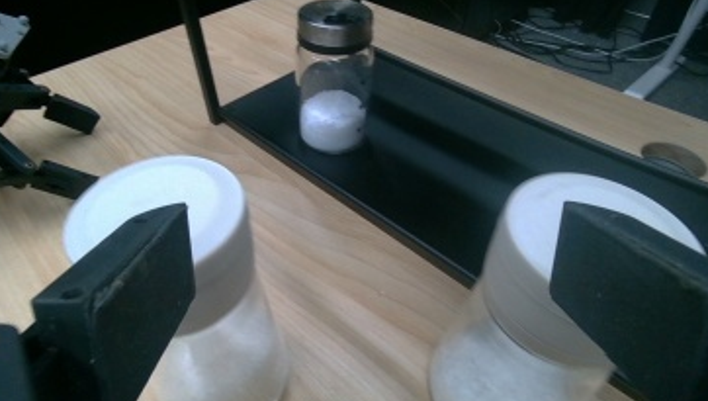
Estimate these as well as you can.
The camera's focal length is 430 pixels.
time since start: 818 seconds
Let me know whether the metal lid at (333, 28) is farther from the camera than 0.1 meters. Write 1 for yes and 0 for no.
=> 1
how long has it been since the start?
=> 818 seconds
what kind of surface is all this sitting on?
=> a light wood desk
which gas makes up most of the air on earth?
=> nitrogen
hey which is further back, the jar at (542, 280) or the spot at (75, 380)
=> jar at (542, 280)
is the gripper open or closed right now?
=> it's open, with its fingers well apart.
Please tell me the depth of the small dark disc at (669, 159) as seen from the camera. Give it in meters. Leave out the unit.
=> 0.367
Which lies at a shorter distance from the camera: the spot at (302, 124) or the spot at (552, 94)?
=> spot at (302, 124)
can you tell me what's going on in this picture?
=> two dark gripper fingers are in front of a pair of white-lidded containers on a desk, with a metal-topped glass jar of white stuff on a black shelf behind them.
